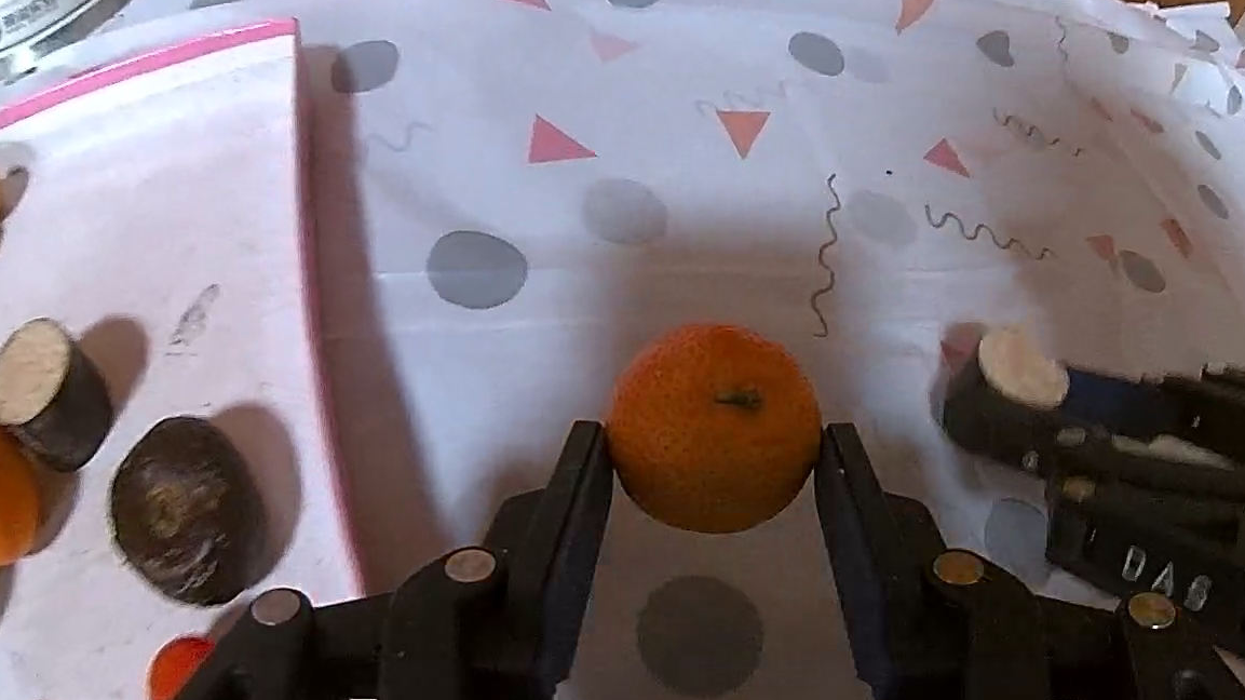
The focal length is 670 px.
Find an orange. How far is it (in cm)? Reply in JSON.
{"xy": [714, 427], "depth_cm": 10.2}
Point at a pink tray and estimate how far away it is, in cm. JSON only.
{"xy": [213, 186], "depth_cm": 18.3}
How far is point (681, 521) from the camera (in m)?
0.106
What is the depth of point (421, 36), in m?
0.252
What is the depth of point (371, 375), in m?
0.161
